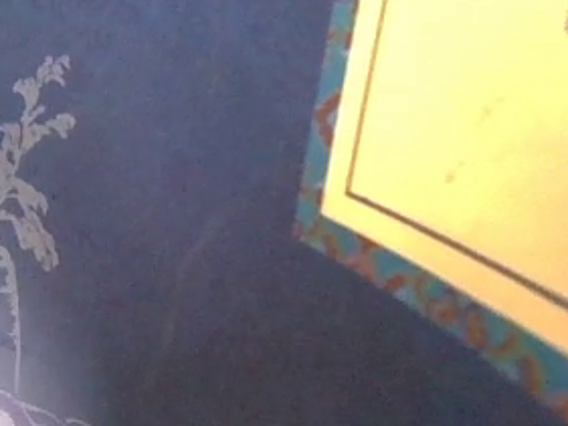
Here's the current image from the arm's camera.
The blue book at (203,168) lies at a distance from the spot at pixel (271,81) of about 1.1 cm.
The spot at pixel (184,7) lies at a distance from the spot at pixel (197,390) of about 3.7 cm.
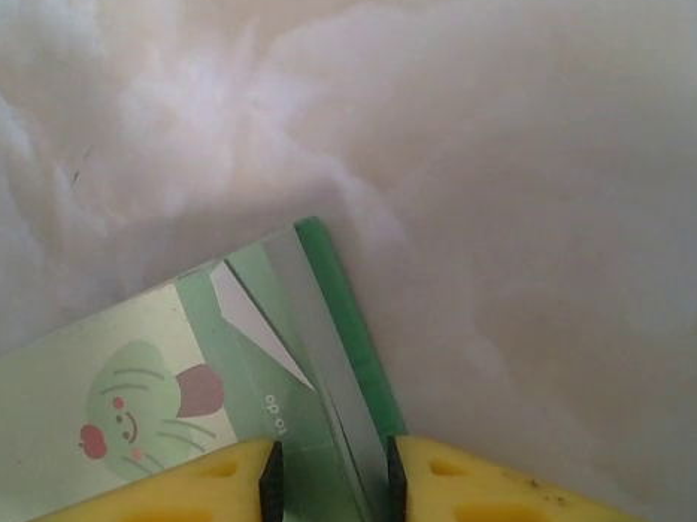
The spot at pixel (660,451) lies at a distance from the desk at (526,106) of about 5.2 cm.
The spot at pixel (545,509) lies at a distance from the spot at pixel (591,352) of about 2.5 cm.
